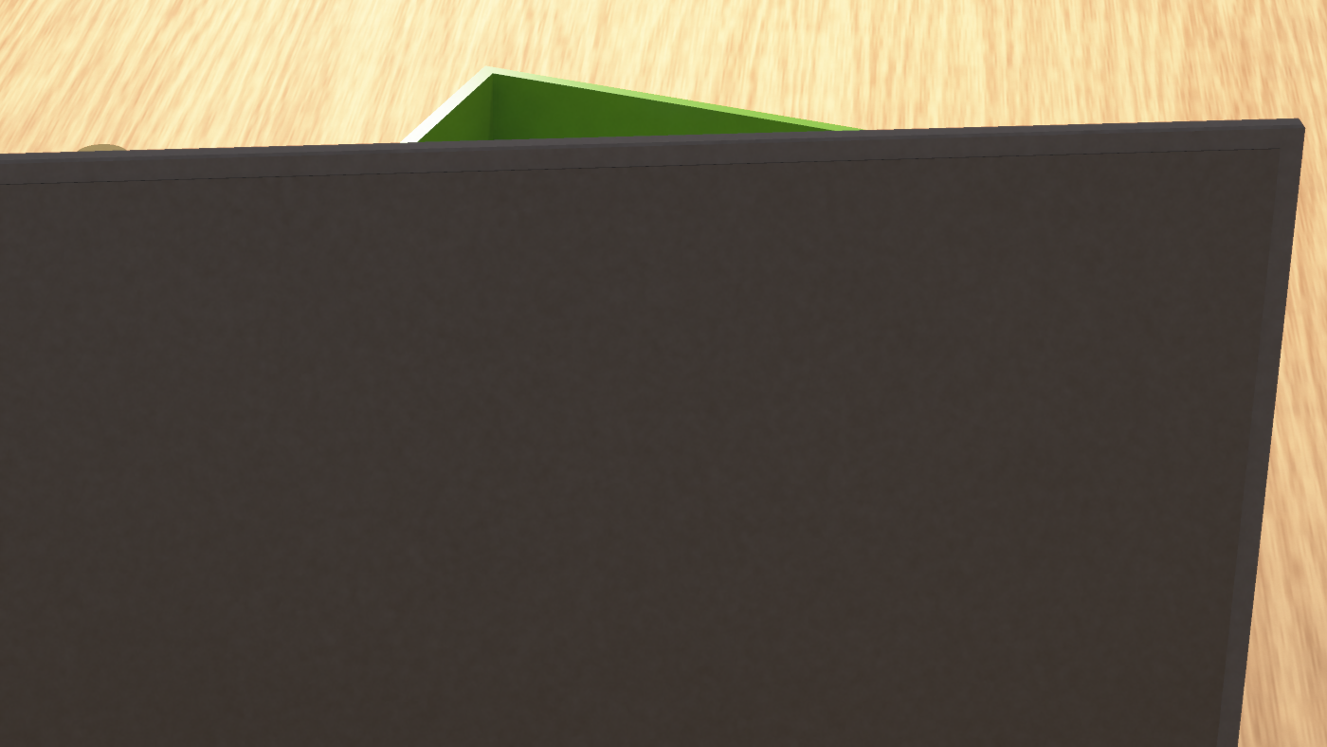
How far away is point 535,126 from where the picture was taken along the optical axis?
2.443 metres

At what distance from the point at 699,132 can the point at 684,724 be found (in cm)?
99.3

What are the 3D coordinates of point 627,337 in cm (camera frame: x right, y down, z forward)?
(-1.3, -1.3, 137.0)

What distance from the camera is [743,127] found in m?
2.387

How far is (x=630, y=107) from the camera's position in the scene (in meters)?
2.411

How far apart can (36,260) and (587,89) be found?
1.112m

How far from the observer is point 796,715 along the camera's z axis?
145.7 centimetres

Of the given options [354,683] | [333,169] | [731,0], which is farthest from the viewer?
[731,0]

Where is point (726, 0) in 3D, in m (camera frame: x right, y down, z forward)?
(0.048, -0.283, 2.763)

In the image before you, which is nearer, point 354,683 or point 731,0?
point 354,683

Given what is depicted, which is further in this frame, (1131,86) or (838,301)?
(1131,86)

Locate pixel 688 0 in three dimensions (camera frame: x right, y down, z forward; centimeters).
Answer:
(1.9, -28.3, 276.2)

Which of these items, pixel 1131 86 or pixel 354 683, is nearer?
pixel 354 683

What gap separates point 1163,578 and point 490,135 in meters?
1.084

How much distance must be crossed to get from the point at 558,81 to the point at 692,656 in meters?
1.037

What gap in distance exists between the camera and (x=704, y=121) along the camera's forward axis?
7.858 ft

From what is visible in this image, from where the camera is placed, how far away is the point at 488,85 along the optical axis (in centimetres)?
243.4

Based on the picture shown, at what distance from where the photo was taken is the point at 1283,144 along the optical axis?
1.363 meters

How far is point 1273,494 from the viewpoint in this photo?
2100 mm

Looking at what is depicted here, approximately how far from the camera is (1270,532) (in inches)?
81.14

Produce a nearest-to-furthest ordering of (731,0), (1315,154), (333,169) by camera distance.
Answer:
(333,169), (1315,154), (731,0)

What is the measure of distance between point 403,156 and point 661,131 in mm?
1091

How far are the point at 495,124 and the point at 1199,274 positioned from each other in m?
1.123
